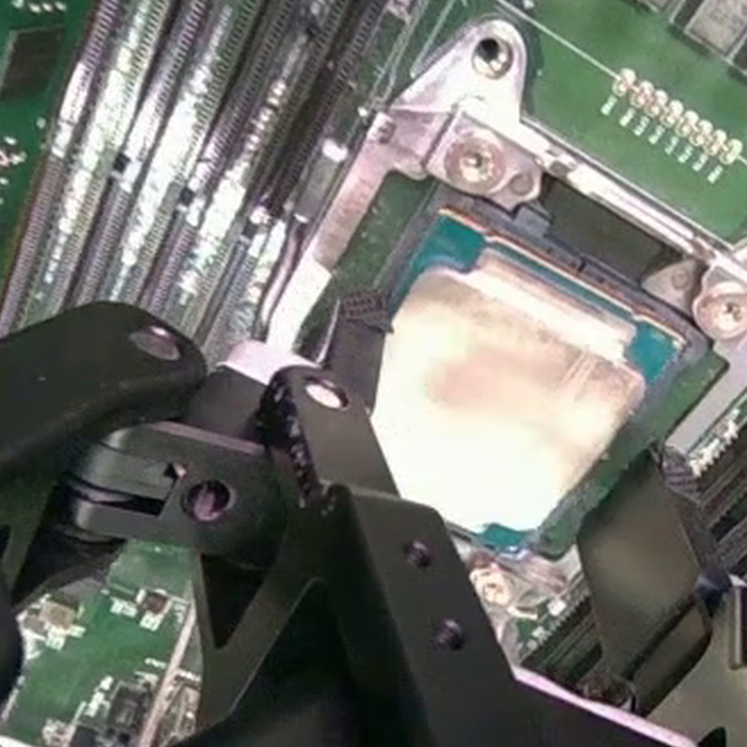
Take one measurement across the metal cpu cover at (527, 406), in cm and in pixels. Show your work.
True size ~ 4.2 cm
Opposite edges: (393, 326), (602, 451)
Size in pixels = sqrt((602 - 393)**2 + (451 - 326)**2) = 244 px
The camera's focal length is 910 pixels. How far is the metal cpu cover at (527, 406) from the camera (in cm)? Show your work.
Depth = focal length * true size / size in pixels = 910 * 4.2 / 244 = 15.7 cm
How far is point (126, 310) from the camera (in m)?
0.10
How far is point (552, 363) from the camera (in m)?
0.15
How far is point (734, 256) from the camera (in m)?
0.14
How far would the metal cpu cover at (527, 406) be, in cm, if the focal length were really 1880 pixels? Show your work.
Depth = focal length * true size / size in pixels = 1880 * 4.2 / 244 = 32.4 cm
